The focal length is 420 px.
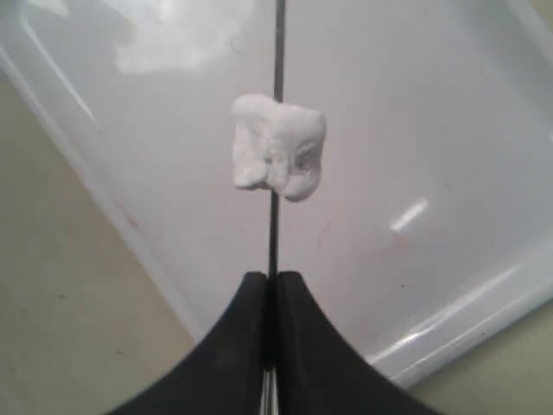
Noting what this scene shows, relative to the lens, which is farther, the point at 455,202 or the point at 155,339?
the point at 155,339

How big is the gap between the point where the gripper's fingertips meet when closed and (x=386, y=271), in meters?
0.087

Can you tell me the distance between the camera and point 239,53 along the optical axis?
0.197 meters

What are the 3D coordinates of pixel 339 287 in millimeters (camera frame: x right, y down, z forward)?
(29, 45, 195)

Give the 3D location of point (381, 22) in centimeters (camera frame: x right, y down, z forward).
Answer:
(4.7, -7.3, 18.7)

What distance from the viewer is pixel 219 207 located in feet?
0.661

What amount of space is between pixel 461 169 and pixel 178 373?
15.5 cm

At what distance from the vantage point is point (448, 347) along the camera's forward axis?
18.2 centimetres

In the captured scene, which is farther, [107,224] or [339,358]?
[107,224]

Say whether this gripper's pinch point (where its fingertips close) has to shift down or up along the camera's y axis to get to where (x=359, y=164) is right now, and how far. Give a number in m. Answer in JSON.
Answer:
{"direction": "up", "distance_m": 0.043}

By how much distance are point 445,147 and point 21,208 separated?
0.207 metres

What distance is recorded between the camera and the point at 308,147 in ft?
0.331

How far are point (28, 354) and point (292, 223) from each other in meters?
0.153

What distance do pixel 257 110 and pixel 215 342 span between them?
0.175 ft

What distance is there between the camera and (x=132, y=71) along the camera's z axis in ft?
0.674

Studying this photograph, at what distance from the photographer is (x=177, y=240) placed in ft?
0.673

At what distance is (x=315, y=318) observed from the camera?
0.090 meters

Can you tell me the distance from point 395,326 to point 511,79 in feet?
0.383

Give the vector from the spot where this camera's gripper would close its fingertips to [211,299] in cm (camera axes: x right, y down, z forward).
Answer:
(-3.0, 2.0, 8.3)

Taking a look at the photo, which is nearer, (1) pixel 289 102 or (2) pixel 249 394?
(2) pixel 249 394

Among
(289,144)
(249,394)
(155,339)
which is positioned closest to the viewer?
(249,394)

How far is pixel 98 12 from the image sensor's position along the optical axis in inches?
8.15

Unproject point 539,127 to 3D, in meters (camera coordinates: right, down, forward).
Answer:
(0.110, -0.026, 0.179)

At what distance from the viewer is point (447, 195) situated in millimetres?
186

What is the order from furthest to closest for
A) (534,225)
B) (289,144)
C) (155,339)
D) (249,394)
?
(155,339) > (534,225) > (289,144) > (249,394)

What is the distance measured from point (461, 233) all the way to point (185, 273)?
0.417ft

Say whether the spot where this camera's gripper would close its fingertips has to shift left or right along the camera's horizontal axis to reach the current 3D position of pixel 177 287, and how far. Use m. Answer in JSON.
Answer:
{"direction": "left", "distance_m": 0.046}
